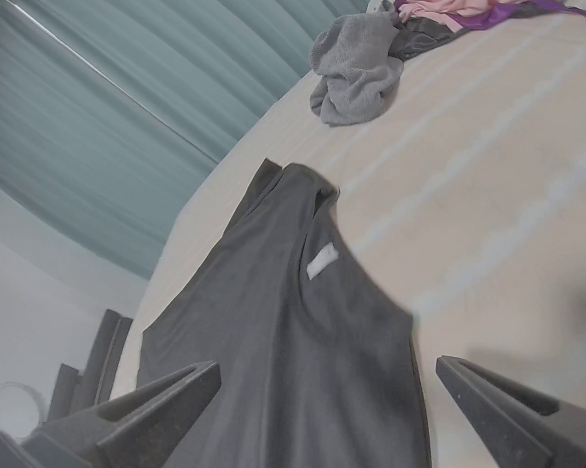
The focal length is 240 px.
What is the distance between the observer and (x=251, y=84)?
52.90 inches

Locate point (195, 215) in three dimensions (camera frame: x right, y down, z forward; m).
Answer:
(-0.387, -0.075, 0.927)

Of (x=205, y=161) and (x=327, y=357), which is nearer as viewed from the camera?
(x=327, y=357)

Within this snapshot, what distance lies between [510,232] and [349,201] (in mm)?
151

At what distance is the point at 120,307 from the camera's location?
7.015ft

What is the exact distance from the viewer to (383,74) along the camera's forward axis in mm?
283

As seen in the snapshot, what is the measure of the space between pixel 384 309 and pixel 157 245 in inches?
97.20

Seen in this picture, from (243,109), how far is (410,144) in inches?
58.35

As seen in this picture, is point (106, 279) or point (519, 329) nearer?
point (519, 329)

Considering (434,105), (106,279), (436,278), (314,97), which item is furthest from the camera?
(106,279)

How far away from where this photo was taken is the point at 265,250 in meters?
0.292

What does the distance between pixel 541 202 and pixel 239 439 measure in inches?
11.35

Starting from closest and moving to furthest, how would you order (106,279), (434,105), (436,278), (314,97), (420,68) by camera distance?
(436,278)
(434,105)
(420,68)
(314,97)
(106,279)

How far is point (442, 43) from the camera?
0.902 ft

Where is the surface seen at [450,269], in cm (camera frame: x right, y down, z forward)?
(9.6, 2.1, 12.6)

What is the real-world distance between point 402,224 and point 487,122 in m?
0.120

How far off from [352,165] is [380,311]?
0.594 feet

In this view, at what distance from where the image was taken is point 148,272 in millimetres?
2444

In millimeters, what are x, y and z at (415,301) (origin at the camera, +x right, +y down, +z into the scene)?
(76, 42, 133)

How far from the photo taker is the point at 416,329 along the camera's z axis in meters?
0.123

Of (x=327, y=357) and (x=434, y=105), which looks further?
(x=434, y=105)

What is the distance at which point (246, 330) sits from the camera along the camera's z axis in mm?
241

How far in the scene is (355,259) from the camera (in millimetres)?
187
